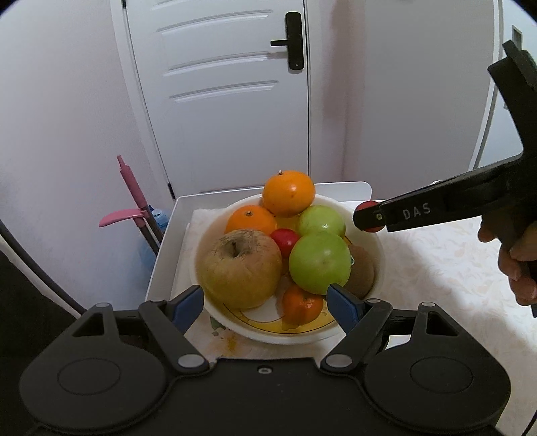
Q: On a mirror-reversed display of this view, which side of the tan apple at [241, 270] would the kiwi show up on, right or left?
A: left
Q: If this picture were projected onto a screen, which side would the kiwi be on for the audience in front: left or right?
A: right
